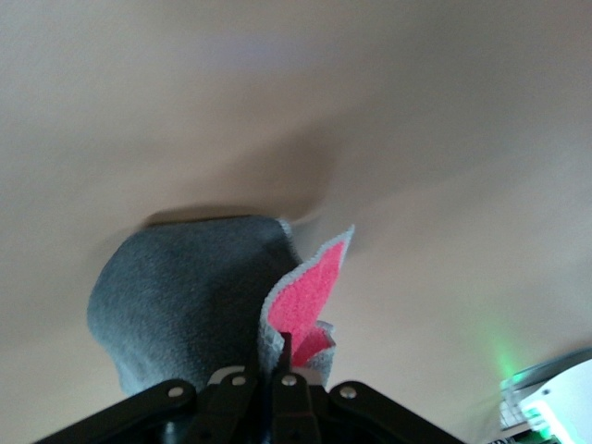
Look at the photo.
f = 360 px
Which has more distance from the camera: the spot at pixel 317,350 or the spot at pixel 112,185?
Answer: The spot at pixel 112,185
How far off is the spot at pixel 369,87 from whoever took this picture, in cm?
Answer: 19.1 centimeters
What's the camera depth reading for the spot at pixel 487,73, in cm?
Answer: 20.0 centimeters
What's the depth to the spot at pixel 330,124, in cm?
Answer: 19.9 centimeters
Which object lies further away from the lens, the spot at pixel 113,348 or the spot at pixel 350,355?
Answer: The spot at pixel 350,355
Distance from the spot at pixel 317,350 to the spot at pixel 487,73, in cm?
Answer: 17.6 centimeters
